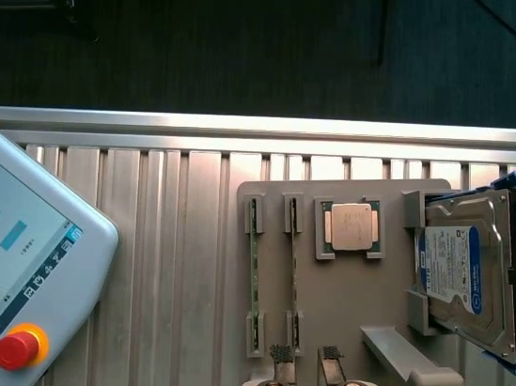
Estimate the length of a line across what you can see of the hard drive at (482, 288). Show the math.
Physical size ≈ 10.4 cm
Endpoints: (481, 348), (485, 188)
Size in the image = √((485 - 481)² + (348 - 188)²) = 160 px
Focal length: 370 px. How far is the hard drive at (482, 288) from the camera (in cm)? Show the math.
Depth = focal length · physical size / size in the image = 370 · 10.4 / 160 = 24.1 cm
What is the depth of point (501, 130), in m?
0.37
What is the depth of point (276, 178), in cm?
36.3
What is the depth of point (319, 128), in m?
0.37
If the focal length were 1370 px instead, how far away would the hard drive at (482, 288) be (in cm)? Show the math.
Depth = focal length · physical size / size in the image = 1370 · 10.4 / 160 = 89.0 cm
